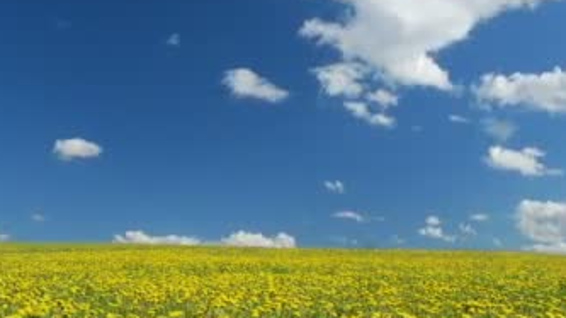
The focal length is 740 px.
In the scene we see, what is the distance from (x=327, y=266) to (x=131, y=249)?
88.0ft

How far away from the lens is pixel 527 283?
22348 millimetres

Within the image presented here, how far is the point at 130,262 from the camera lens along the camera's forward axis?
104ft

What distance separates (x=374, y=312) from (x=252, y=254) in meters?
35.3

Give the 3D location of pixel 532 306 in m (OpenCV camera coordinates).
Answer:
(4.55, 2.70, 13.68)

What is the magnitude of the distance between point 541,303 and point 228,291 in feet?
19.8

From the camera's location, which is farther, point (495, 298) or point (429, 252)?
point (429, 252)

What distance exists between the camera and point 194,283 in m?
17.9

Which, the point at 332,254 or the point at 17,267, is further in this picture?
the point at 332,254

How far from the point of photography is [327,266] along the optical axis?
1252 inches

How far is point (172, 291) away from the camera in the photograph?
1479 cm

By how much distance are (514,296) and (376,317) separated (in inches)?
303

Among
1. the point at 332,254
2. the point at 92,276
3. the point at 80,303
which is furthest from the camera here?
the point at 332,254

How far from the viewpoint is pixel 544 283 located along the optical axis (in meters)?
22.8

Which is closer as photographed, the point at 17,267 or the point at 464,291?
the point at 464,291

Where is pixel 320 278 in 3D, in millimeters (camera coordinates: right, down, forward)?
(1135, 3648, 22733)

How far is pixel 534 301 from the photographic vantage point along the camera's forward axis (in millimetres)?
14919

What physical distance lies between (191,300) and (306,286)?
17.7ft

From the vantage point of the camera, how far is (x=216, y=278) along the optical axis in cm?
2119

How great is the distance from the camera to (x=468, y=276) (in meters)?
25.5

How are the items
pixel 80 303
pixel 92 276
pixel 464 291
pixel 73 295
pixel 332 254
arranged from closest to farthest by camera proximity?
1. pixel 80 303
2. pixel 73 295
3. pixel 464 291
4. pixel 92 276
5. pixel 332 254

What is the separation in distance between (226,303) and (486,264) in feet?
89.9

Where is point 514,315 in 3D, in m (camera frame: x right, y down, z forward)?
(3.51, 2.38, 11.38)
